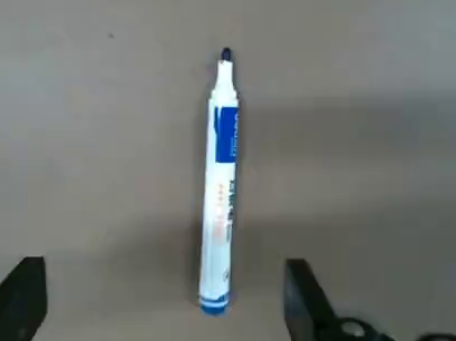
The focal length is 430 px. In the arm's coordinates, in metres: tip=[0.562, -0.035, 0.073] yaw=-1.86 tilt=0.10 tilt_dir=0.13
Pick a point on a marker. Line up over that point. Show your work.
Marker: at (217, 190)
Where the gripper would land: (182, 217)
Offset right in the image ≈ 0.019 m
Offset up in the image ≈ 0.016 m
Image right, in the arm's axes = (cos(yaw), sin(yaw)) = (cos(-1.86), sin(-1.86)) = (-0.285, -0.958)
Image up, in the arm's axes = (-sin(yaw), cos(yaw)) = (0.958, -0.285)
Move = offset right × image right + offset up × image up = 0.019 × (-0.285, -0.958) + 0.016 × (0.958, -0.285) = (0.010, -0.023) m
Goal = tip + move = (0.562, -0.035) + (0.010, -0.023) = (0.572, -0.058) m
Distance to move = √(0.010² + (-0.023)²) = 0.025 m
Lined up to begin with (within 0.02 m)? 0.025 ≥ 0.02, so no
